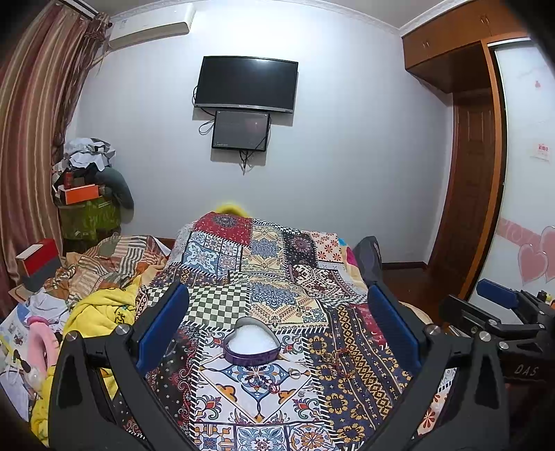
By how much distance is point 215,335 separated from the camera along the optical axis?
1.173ft

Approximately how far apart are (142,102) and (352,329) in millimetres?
1972

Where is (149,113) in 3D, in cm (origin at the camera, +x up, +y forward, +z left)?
(88.8, 131.6, 103.2)

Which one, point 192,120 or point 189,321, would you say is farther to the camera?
point 192,120

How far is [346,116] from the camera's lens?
1502 millimetres

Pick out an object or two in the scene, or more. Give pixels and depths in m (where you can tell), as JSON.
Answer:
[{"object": "purple heart-shaped tin", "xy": [251, 341], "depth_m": 0.345}, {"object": "patchwork-covered bed", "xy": [278, 278]}, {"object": "black wall television", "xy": [247, 84], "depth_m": 1.300}]

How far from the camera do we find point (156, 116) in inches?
52.61

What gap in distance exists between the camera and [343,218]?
176.3 centimetres

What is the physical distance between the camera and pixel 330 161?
5.260 feet

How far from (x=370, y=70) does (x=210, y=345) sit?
2.114 metres

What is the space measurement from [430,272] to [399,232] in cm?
65.5

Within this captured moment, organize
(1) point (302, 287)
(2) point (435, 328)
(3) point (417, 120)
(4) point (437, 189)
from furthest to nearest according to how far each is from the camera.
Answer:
1. (4) point (437, 189)
2. (3) point (417, 120)
3. (1) point (302, 287)
4. (2) point (435, 328)

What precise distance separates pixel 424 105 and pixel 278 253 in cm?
206.5

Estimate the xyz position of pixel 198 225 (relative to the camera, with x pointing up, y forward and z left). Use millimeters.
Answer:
(-8, 839, 326)

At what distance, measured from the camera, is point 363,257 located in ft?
5.416

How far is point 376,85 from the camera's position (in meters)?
1.431

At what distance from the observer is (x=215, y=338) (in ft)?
1.155

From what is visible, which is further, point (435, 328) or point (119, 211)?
point (119, 211)
